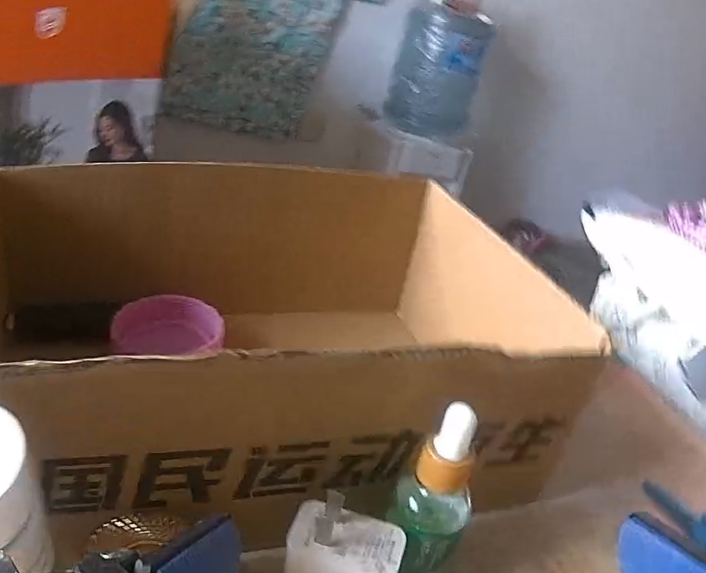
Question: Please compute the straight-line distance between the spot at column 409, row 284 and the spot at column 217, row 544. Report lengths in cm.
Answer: 36.6 centimeters

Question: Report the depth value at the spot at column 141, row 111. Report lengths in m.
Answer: 1.028 meters

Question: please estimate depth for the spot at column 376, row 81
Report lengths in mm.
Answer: 1827 millimeters

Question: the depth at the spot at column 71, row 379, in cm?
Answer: 17.5 centimeters

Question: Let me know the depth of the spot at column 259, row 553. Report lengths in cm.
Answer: 25.3 centimeters

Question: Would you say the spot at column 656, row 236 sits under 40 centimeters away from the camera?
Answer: no

